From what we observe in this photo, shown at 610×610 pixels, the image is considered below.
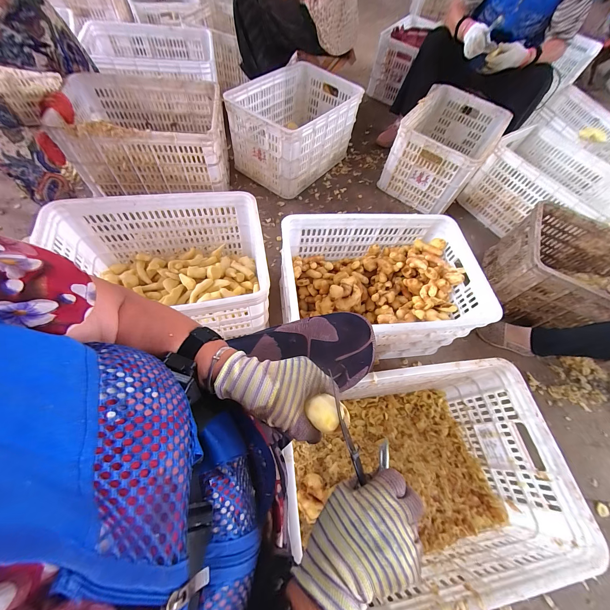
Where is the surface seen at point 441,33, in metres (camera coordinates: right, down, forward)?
(0.603, -1.205, 1.147)

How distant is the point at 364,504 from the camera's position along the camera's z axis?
23.2 centimetres

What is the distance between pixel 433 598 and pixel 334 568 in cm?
32.6

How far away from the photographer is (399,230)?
2.633ft

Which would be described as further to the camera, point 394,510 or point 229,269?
point 229,269

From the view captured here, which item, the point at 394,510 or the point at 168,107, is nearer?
the point at 394,510

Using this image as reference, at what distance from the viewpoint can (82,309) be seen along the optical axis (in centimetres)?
21.0

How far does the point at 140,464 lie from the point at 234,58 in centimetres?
168.3

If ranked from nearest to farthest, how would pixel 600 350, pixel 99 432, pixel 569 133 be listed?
pixel 99 432, pixel 600 350, pixel 569 133

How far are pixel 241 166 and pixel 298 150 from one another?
1.056ft

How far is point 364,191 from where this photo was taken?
1.223 meters

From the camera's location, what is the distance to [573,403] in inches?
32.80

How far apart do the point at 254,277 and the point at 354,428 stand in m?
0.543

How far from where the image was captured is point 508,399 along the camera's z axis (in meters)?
0.584

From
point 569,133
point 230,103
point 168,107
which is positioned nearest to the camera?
point 230,103

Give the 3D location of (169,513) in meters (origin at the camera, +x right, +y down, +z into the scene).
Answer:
(-0.085, 0.130, 0.162)

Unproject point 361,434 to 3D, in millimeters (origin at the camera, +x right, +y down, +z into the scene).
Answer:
(152, 350, 702)

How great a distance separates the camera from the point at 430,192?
1126 mm

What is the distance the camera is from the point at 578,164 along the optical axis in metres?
1.112

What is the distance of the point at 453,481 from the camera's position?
0.634 m

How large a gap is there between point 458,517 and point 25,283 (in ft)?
2.738

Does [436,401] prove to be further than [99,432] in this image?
Yes

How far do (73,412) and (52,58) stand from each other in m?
1.291
